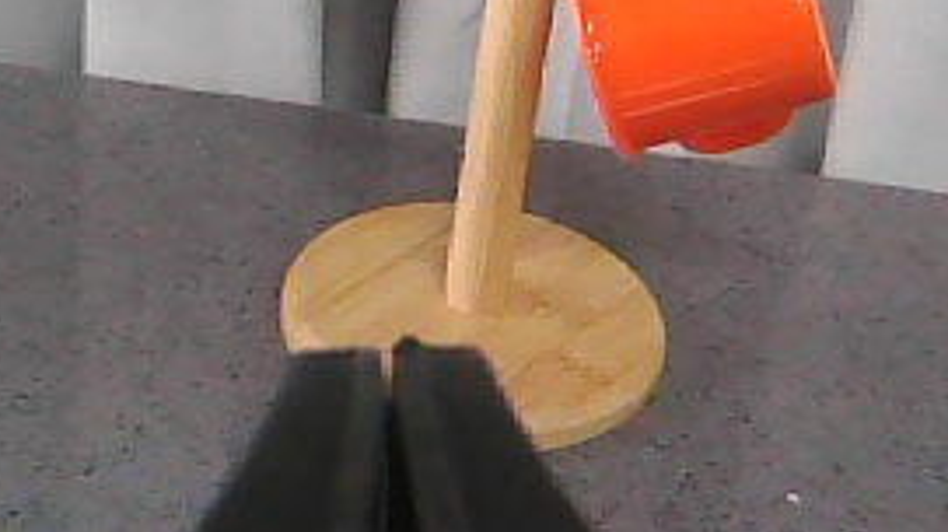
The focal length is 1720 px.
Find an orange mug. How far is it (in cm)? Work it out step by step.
Pixel: (697, 12)
Edge pixels: (584, 59), (811, 2)
Span in the image = sqrt((811 - 584)^2 + (59 - 2)^2) = 234 px
True span: about 6.8 cm
Distance from the camera = focal length * true span / span in the image = 1720 * 6.8 / 234 = 50.0 cm
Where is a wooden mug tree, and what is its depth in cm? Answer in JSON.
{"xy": [474, 271], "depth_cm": 57.4}
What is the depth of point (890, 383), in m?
0.586
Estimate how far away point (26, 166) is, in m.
0.657
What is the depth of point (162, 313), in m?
0.583
